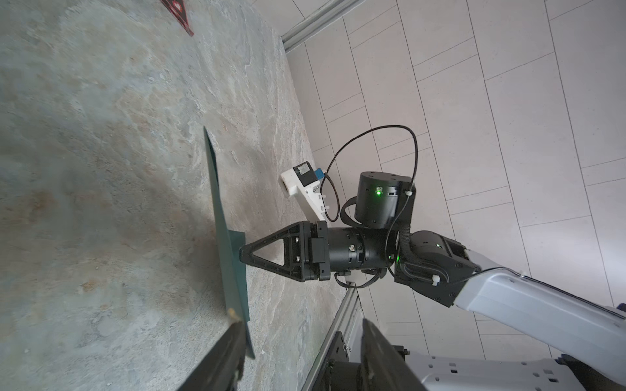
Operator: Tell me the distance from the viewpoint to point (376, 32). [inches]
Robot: Around 22.1 in.
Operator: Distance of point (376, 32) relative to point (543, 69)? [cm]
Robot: Looks like 36.0 cm.
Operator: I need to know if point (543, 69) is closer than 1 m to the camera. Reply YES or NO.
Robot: YES.
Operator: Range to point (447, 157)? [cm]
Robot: About 54.0 cm from the camera.
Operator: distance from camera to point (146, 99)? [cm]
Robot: The depth is 22.6 cm.
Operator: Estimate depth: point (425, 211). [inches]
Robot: Point (425, 211) sits about 22.8 in away.
